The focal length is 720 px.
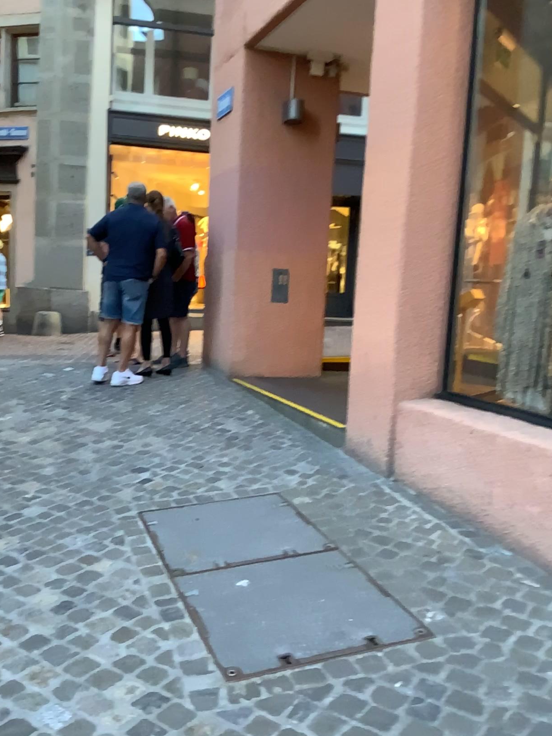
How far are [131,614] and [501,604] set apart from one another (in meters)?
1.28

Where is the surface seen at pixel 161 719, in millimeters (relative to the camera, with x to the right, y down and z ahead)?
(-301, 931, 1890)

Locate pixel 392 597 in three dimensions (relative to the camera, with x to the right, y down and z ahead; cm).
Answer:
(41, 81, 255)

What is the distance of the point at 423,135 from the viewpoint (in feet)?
12.3

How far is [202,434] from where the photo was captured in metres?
4.53

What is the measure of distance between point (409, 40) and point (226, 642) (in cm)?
313

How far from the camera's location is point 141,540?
9.94ft

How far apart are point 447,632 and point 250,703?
73 cm

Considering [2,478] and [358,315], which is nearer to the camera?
[2,478]

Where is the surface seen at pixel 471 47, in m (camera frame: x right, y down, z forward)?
(0.98, -1.60, 3.64)

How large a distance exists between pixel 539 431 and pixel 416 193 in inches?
57.8

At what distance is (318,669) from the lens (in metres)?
2.13

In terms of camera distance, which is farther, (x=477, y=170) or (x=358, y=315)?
(x=358, y=315)

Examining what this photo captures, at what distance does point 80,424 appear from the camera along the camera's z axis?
4.77 meters

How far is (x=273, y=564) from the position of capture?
2832 mm

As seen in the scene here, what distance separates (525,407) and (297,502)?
4.14 ft

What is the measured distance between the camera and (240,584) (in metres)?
2.66

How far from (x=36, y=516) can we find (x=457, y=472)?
6.43ft

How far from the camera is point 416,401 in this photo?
3794mm

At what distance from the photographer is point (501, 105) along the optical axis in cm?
377
